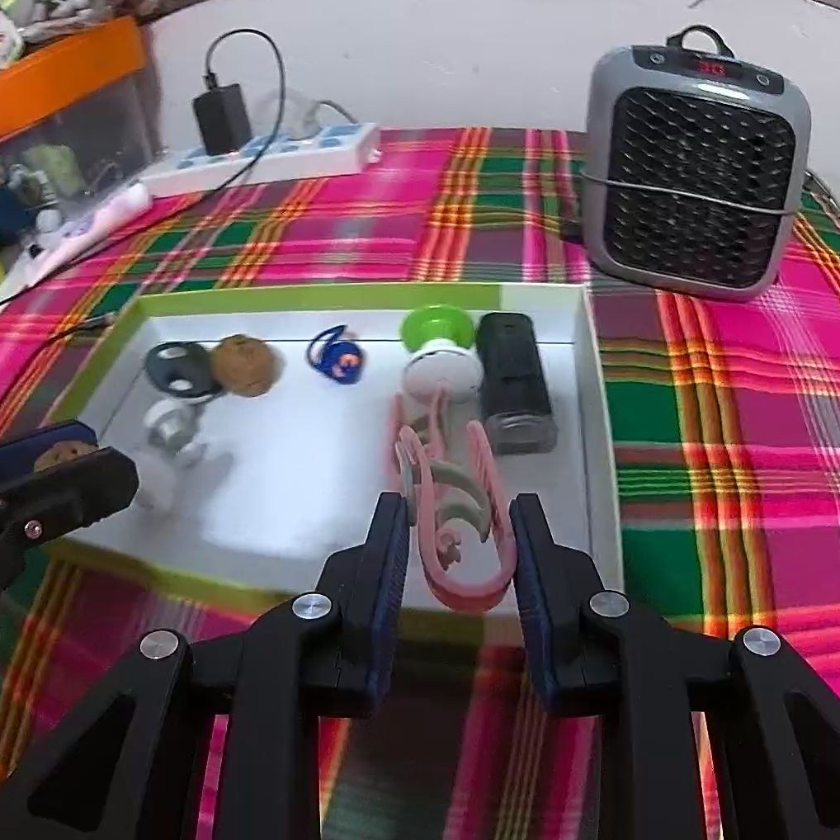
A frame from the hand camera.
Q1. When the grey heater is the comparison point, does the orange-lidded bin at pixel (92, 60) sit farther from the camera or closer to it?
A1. farther

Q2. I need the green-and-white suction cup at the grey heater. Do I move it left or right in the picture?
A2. right

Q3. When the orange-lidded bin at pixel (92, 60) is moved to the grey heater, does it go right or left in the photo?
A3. right

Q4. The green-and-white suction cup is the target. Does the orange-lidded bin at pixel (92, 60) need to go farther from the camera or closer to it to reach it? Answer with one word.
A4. closer

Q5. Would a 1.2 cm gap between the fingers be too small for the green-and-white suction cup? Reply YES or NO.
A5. YES

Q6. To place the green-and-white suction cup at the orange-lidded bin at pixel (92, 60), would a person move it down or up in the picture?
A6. up

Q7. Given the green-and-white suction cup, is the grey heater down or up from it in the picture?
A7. up

